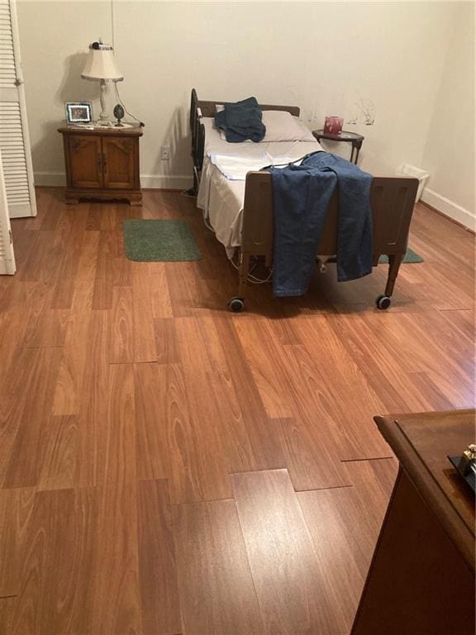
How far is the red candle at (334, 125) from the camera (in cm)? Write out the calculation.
Endpoints: (323, 125), (343, 125)
Physical size: about 16.2 cm
Apparent size = 343 - 323 = 20 px
Focal length: about 510 px
Depth = focal length * physical size / apparent size = 510 * 16.2 / 20 = 413.1 cm
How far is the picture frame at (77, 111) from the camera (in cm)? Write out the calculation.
Endpoints: (65, 113), (92, 113)
Physical size: about 20.2 cm
Apparent size = 92 - 65 = 27 px
Depth = focal length * physical size / apparent size = 510 * 20.2 / 27 = 381.6 cm
